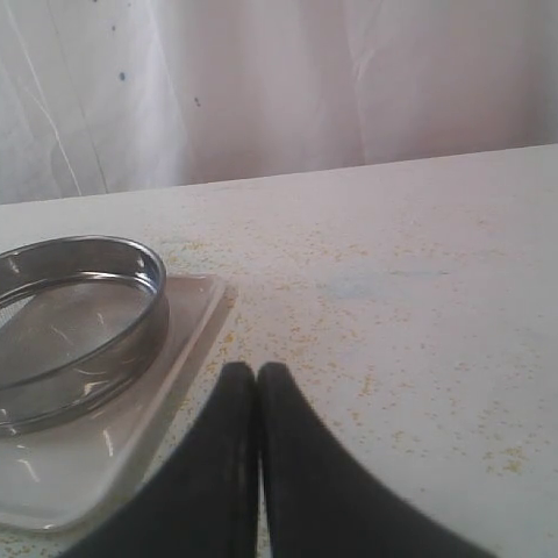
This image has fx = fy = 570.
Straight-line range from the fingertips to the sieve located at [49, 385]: 28.2 centimetres.
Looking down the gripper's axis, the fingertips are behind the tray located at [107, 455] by 19.6 centimetres.
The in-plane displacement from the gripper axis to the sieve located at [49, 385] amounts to 12.3 centimetres to the left and 13.2 centimetres down.
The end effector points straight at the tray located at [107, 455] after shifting 8.5 centimetres to the left and 17.0 centimetres down.
